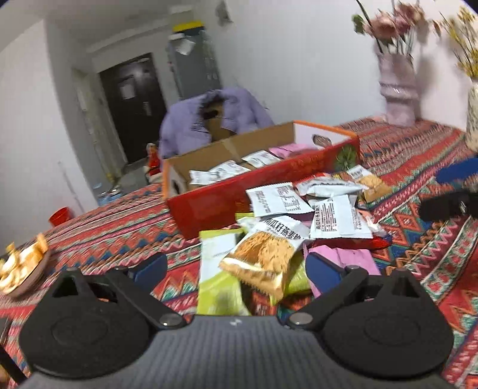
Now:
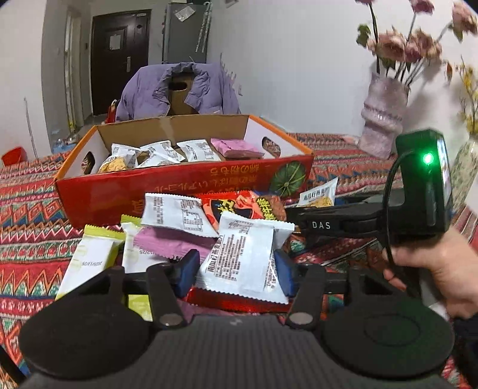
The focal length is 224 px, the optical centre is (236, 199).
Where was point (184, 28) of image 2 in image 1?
[191, 61]
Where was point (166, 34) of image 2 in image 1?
[176, 71]
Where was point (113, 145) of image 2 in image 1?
[191, 171]
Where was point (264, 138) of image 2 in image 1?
[314, 136]
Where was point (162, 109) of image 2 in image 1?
[205, 139]
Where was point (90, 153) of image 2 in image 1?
[173, 181]
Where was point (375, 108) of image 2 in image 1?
[390, 84]
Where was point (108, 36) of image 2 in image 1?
[119, 88]
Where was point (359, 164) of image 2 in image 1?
[393, 136]
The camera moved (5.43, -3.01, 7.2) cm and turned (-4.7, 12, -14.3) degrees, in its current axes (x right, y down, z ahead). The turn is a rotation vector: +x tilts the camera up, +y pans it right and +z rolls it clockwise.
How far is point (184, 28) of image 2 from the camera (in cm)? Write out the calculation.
Match in image 1: (191, 61)
Lens distortion: too large to triangulate
Depth ≈ 207.2 cm
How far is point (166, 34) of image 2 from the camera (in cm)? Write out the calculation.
Match in image 1: (176, 71)
Lens distortion: too large to triangulate
Depth ≈ 203.9 cm
